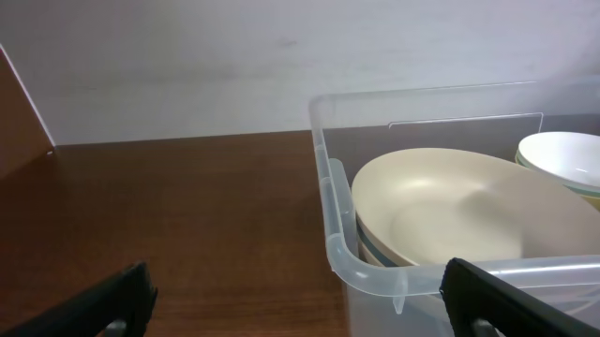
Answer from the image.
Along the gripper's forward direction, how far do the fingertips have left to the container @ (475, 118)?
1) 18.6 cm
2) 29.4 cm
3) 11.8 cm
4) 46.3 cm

2)

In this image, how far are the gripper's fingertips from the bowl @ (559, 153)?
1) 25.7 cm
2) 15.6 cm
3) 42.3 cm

3)

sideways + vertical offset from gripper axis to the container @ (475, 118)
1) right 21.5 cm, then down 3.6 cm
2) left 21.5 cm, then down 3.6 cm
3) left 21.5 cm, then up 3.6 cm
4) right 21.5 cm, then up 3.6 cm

1)

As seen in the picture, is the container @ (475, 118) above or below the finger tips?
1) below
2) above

2)

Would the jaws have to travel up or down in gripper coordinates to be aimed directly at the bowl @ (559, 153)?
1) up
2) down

2)

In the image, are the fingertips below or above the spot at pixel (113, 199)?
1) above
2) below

2)

